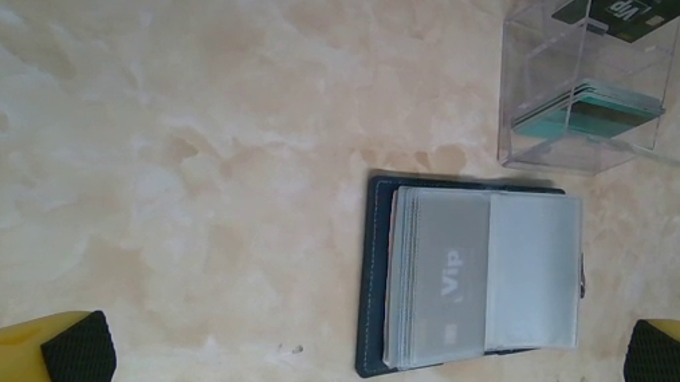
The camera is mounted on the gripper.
Query: Determine whether the gripper is lined up with the silvery card at (440, 284) to a tolerance of 50 mm.
Result: nope
Query: From the wrist camera view, how far is the card holder at (373, 279) from the fingertips?
Result: 181 mm
Query: What is the forward (approach-axis) distance from the jaw tips to the silvery card at (440, 284)?
Result: 158 mm
